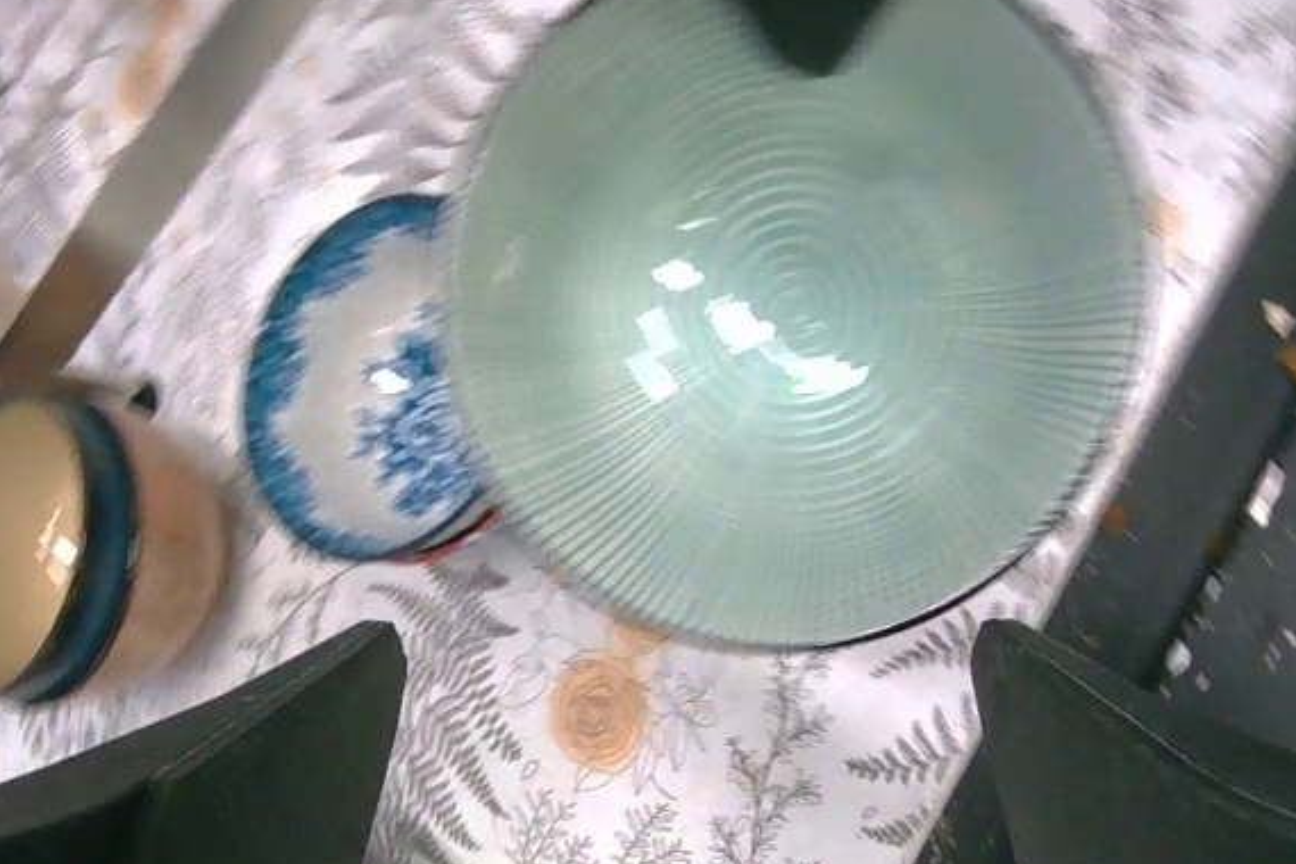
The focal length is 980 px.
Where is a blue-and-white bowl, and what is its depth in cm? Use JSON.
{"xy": [367, 476], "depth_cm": 34.5}
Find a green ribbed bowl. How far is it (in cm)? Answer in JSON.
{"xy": [794, 301], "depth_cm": 18.7}
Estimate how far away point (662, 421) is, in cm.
18.6
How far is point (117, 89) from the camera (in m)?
0.519
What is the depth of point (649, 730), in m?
0.330
